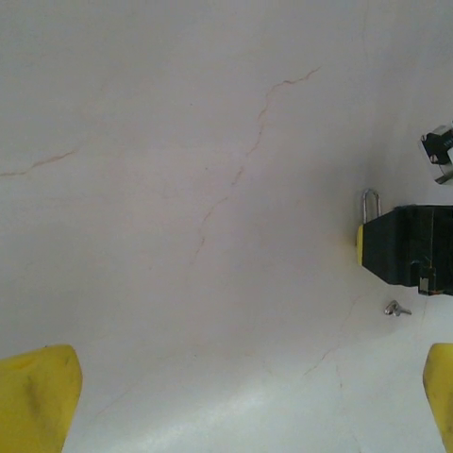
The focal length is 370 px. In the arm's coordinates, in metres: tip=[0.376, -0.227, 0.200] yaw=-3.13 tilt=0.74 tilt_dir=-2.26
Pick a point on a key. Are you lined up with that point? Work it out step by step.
Key: pixel (396, 308)
Where the gripper would land if lowered straight down: (118, 301)
Gap right in the picture ≈ 0.273 m
Gap up in the picture ≈ -0.024 m
Picture right, in the arm's axes = (cos(yaw), sin(yaw)) = (cos(-3.13), sin(-3.13)) = (-1.000, -0.012)
Picture up, in the arm's axes = (-sin(yaw), cos(yaw)) = (0.012, -1.000)
Move = gap right × picture right + gap up × picture up = 0.273 × (-1.000, -0.012) + (-0.024) × (0.012, -1.000) = (-0.273, 0.021) m
Goal = tip + move = (0.376, -0.227) + (-0.273, 0.021) = (0.103, -0.206) m
Distance to move = √((-0.273)² + 0.021²) = 0.274 m
Lined up (within 0.02 m)? 0.274 ≥ 0.02, so no
